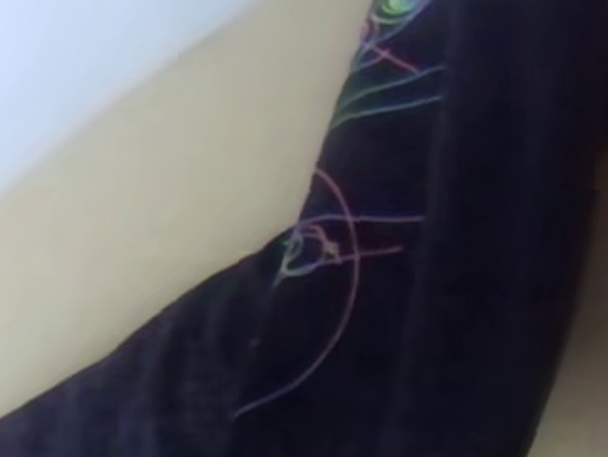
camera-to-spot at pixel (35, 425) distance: 8.2 inches
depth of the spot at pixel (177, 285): 10.1 inches
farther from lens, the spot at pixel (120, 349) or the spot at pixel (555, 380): The spot at pixel (120, 349)
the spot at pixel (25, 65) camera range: 18.5 inches
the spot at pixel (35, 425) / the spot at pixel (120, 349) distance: 1.6 inches
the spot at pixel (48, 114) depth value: 19.5 inches
